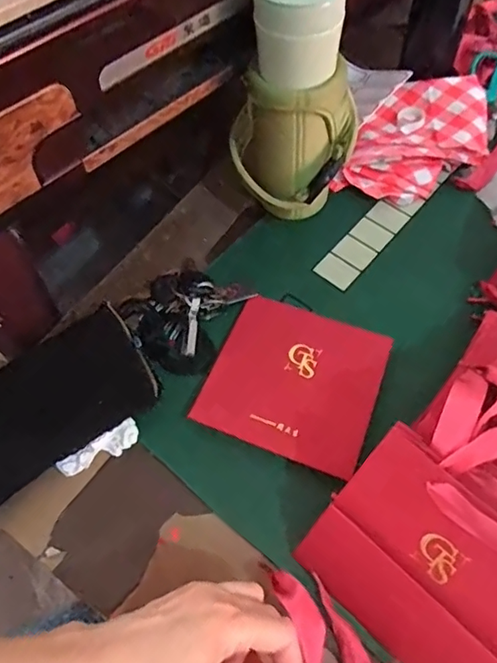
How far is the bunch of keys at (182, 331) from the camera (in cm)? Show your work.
Edge pixels: (207, 274), (150, 361)
Physical span ≈ 9.5 cm
Apparent span = √((207 - 150)² + (361 - 274)²) = 104 px
Focal length ≈ 520 px
Depth = focal length · physical span / apparent span = 520 · 9.5 / 104 = 47.5 cm
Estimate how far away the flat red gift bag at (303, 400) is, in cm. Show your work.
Edge pixels: (217, 354), (372, 414)
Physical span ≈ 14.6 cm
Apparent span = √((372 - 217)² + (414 - 354)²) = 166 px
Depth = focal length · physical span / apparent span = 520 · 14.6 / 166 = 45.7 cm
